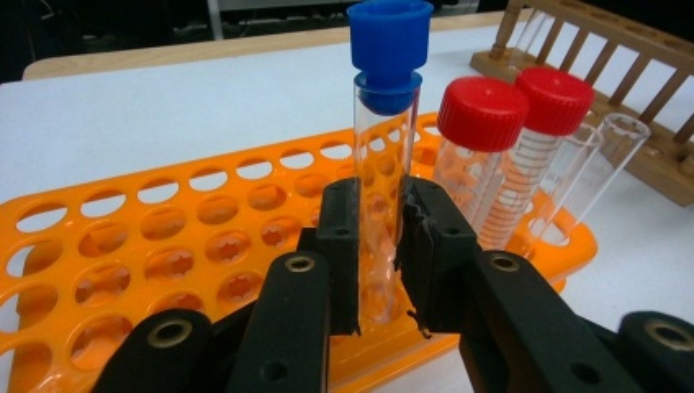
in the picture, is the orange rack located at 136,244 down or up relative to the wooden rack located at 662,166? Down
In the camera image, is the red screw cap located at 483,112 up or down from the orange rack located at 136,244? Up
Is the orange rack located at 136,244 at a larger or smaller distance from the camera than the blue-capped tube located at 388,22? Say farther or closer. Farther
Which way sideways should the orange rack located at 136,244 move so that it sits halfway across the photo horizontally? Right
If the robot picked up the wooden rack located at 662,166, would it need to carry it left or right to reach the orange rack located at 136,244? Left
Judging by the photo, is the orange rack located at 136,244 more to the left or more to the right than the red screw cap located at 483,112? Left
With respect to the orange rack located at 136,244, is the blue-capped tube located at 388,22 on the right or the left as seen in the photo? Right
